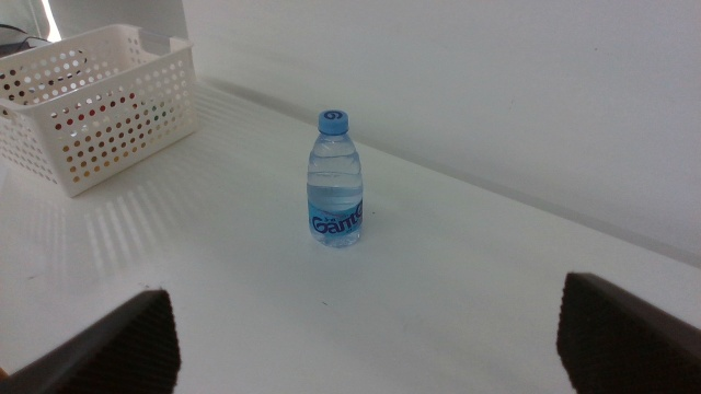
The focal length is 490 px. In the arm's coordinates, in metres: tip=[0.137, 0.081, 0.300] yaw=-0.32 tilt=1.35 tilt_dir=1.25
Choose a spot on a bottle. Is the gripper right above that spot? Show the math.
Bottle: pixel (334, 176)
Where the gripper would land: below the picture
Error right in the picture ≈ -0.019 m
Error up in the picture ≈ 0.391 m
Picture right, in the arm's axes = (cos(yaw), sin(yaw)) = (cos(-0.32), sin(-0.32)) = (0.949, -0.315)
Picture up, in the arm's axes = (-sin(yaw), cos(yaw)) = (0.315, 0.949)
Move = error right × picture right + error up × picture up = -0.019 × (0.949, -0.315) + 0.391 × (0.315, 0.949) = (0.105, 0.377) m
New position = tip + move = (0.137, 0.081) + (0.105, 0.377) = (0.242, 0.458) m
Length of the move = √(0.105² + 0.377²) = 0.391 m
Lined up (within 0.02 m)? 0.391 ≥ 0.02, so no
